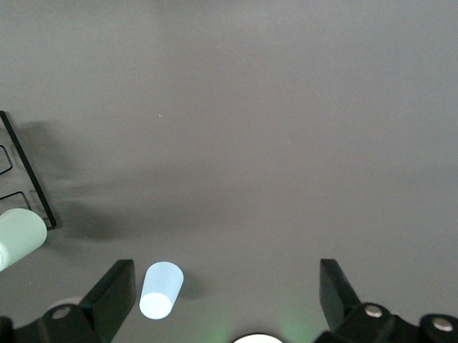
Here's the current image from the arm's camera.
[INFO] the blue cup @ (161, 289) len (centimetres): 10.8
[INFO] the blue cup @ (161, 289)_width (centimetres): 6.8
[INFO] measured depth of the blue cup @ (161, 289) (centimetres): 55.7
